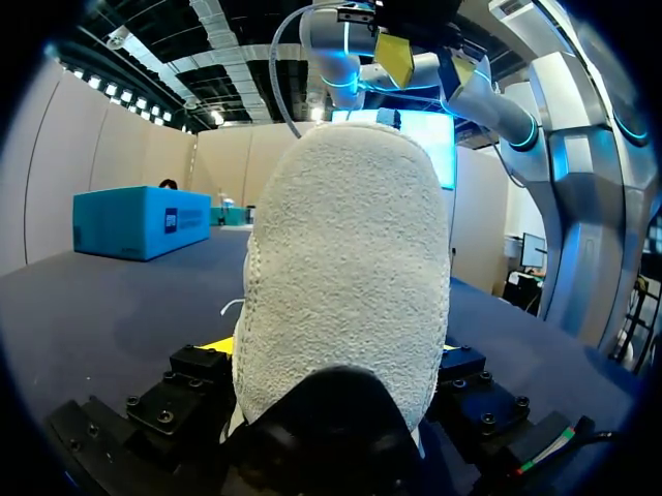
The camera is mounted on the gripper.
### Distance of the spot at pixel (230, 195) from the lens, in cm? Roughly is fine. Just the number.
227

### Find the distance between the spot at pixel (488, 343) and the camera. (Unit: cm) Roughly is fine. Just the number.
17

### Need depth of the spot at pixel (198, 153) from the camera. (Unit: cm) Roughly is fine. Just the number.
220

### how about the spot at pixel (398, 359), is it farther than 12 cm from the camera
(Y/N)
N

